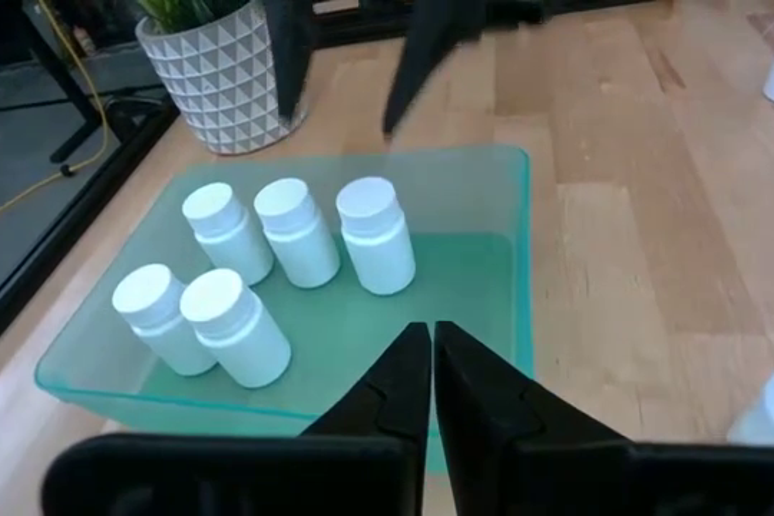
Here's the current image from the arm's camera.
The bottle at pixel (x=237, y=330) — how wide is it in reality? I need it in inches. 1.4 inches
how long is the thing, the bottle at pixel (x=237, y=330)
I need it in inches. 3.0 inches
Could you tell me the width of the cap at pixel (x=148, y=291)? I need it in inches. 1.3 inches
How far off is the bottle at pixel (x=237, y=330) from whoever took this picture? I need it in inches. 9.7 inches
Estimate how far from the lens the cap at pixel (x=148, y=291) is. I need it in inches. 10.2 inches
